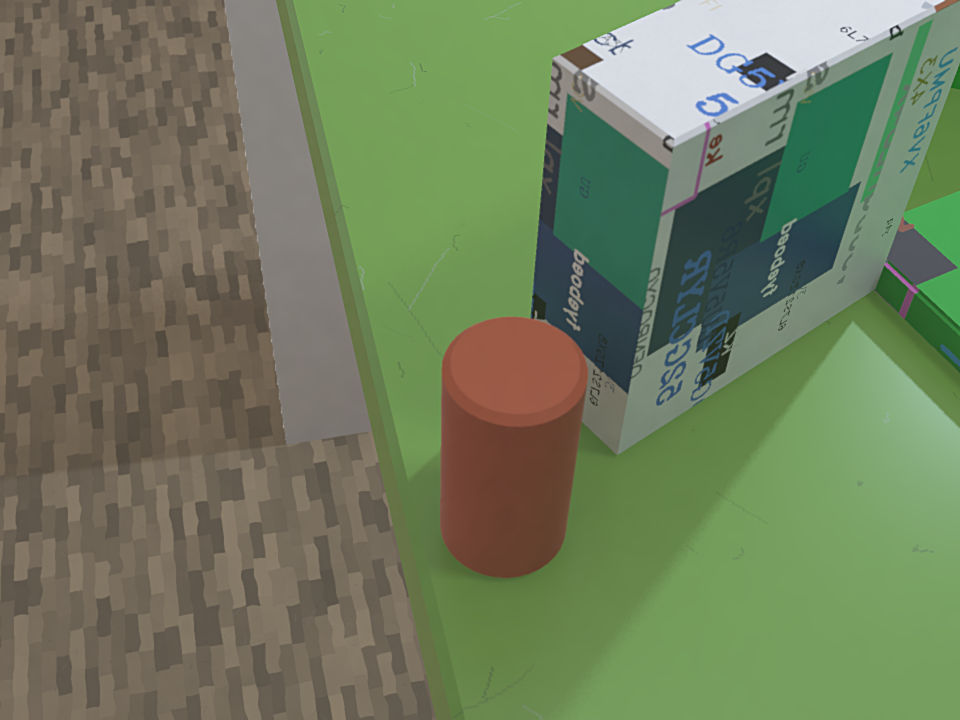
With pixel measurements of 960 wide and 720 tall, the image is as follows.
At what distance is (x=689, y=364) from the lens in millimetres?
248

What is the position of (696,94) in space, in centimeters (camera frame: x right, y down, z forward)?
(3.5, -4.3, 20.2)

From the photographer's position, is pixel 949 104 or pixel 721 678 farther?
pixel 949 104

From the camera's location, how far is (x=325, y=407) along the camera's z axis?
1105 mm

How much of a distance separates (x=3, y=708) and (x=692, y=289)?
87.5 cm

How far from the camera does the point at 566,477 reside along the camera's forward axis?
0.217 m

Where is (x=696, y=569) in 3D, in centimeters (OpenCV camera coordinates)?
(4.1, 4.0, 23.6)

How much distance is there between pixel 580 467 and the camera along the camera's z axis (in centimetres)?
25.2

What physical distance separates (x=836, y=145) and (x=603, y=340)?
0.056 metres

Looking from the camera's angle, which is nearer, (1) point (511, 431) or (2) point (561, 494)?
(1) point (511, 431)

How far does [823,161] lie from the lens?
0.230 metres

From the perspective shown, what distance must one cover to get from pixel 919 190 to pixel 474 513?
0.526 ft

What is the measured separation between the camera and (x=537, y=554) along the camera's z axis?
22.9cm

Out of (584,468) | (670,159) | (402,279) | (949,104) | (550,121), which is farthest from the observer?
(949,104)

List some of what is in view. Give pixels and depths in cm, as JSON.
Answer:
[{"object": "cylinder", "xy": [509, 443], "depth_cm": 20.2}]

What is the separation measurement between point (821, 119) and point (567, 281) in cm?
5.4

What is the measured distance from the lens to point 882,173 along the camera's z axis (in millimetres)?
250

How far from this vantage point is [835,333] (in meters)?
0.279
